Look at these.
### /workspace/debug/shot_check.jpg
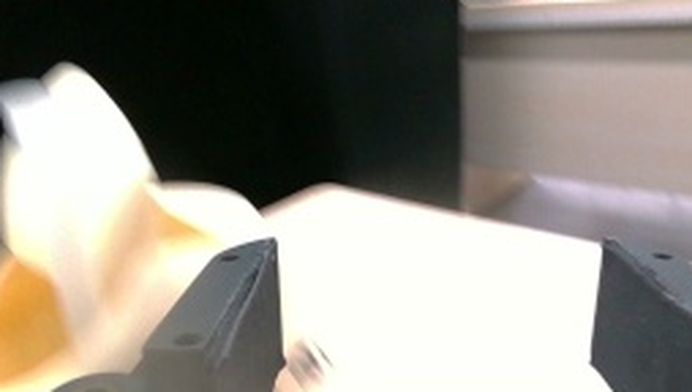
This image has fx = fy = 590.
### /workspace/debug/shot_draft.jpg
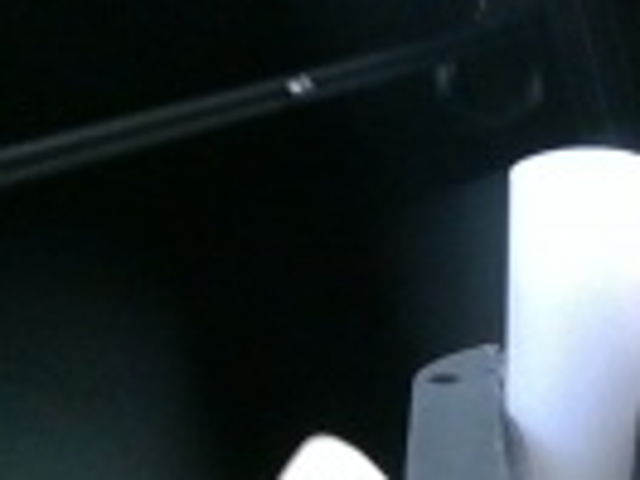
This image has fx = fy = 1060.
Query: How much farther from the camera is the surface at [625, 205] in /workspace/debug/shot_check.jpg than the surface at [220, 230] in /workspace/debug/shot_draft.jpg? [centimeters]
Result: 35 centimeters
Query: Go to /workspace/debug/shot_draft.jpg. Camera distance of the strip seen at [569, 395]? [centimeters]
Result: About 10 centimeters
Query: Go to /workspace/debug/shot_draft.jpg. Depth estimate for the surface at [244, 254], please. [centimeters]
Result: About 156 centimeters
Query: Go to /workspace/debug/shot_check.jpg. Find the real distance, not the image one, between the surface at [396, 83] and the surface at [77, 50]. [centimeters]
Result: About 71 centimeters
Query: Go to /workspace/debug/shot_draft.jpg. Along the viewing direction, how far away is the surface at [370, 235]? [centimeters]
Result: About 165 centimeters
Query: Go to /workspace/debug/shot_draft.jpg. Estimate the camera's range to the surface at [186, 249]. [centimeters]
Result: About 152 centimeters
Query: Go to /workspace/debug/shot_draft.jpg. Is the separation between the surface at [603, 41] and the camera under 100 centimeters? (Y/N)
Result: N
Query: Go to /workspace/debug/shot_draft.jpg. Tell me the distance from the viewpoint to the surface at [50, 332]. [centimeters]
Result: About 143 centimeters
